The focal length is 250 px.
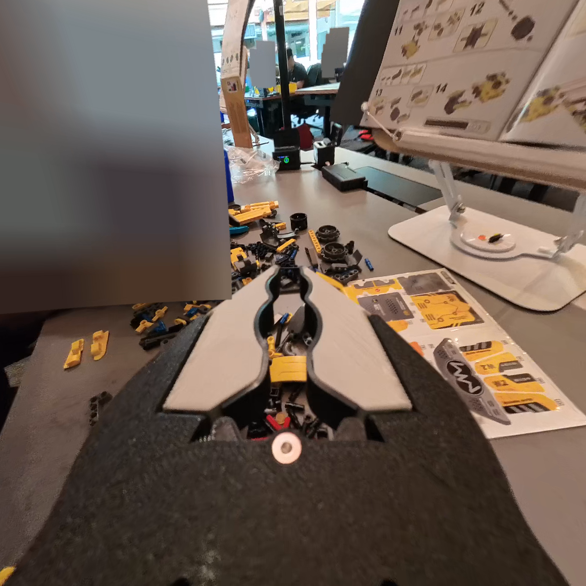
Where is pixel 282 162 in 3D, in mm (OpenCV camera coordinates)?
(-29, -364, 685)

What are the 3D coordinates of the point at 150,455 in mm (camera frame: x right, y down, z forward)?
(-32, 36, 54)

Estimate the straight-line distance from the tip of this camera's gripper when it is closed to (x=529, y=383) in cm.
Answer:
21.9

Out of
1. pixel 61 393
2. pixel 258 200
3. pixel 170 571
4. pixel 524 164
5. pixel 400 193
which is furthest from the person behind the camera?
pixel 258 200

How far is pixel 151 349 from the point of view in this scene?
26.6 centimetres

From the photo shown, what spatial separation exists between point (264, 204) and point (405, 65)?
0.924 ft

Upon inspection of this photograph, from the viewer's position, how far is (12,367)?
14.37 inches

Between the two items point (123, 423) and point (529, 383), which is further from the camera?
point (529, 383)

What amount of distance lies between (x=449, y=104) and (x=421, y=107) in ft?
0.107

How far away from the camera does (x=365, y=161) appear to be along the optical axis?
688 millimetres

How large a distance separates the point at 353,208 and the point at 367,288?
234 millimetres

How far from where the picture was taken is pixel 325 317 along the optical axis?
95 mm

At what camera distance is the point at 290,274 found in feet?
1.067

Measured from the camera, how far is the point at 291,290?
1.029ft

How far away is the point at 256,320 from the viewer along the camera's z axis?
0.093 m

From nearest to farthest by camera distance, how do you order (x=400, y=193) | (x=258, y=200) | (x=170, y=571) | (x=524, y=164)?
(x=170, y=571) → (x=524, y=164) → (x=400, y=193) → (x=258, y=200)

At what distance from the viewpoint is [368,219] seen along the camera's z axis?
1.429 ft

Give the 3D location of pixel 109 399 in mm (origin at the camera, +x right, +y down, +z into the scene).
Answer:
(-168, 98, 225)

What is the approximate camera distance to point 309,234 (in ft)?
1.346

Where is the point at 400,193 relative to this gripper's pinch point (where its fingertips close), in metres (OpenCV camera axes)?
(0.222, -0.190, 0.353)

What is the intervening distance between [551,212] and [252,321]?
53.7 cm

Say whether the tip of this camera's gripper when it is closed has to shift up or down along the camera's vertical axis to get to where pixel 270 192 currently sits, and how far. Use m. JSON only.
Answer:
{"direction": "up", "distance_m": 0.223}

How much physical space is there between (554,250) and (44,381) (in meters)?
0.591

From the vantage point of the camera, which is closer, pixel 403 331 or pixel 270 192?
pixel 403 331

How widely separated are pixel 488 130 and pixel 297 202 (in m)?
0.349

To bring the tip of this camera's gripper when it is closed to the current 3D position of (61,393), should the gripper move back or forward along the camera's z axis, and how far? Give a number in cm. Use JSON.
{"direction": "forward", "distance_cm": 8.4}

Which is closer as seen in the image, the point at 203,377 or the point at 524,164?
the point at 203,377
